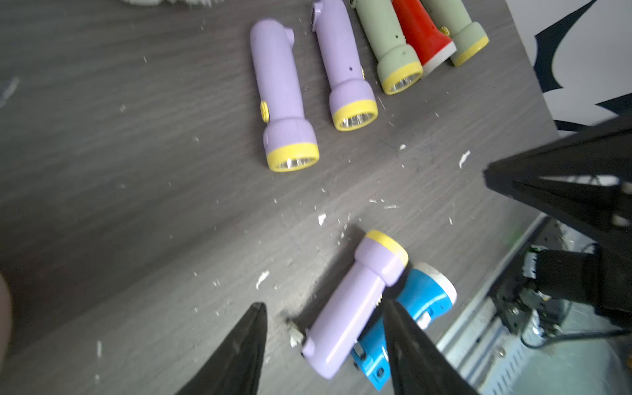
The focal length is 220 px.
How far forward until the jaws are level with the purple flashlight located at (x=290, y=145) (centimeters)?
Close to 10.9cm.

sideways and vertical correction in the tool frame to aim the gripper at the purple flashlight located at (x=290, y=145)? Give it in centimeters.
It's 2.5cm left and 3.8cm up.

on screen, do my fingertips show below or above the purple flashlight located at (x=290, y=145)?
The fingertips appear below the purple flashlight located at (x=290, y=145) in the photo.

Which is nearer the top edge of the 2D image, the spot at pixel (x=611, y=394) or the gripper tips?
The gripper tips are closer to the top edge than the spot at pixel (x=611, y=394).

